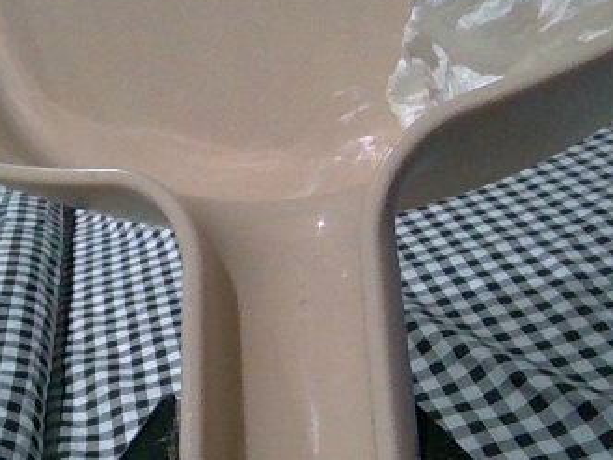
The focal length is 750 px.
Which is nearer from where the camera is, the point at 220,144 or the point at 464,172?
the point at 464,172

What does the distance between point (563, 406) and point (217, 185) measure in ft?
1.222

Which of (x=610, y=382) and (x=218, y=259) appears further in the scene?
(x=610, y=382)

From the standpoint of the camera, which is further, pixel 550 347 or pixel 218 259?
pixel 550 347

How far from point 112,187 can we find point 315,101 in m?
0.078

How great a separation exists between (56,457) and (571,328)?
1.260 feet

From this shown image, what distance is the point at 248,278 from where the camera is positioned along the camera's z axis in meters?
0.106

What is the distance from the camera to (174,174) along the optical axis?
17.5cm

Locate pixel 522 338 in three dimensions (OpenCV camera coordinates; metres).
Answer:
(0.153, 0.078, 0.549)

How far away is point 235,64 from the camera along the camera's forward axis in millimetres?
187

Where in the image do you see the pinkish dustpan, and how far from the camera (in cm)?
[187,15], 19.7 cm

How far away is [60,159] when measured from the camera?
187mm

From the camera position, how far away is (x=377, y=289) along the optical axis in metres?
0.091

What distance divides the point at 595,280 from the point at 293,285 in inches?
21.27

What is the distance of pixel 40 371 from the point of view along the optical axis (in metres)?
0.570

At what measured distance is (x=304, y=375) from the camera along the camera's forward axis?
0.095m

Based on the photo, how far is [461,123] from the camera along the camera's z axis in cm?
9.8

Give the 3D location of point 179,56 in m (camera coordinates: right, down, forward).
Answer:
(-0.033, -0.045, 0.193)
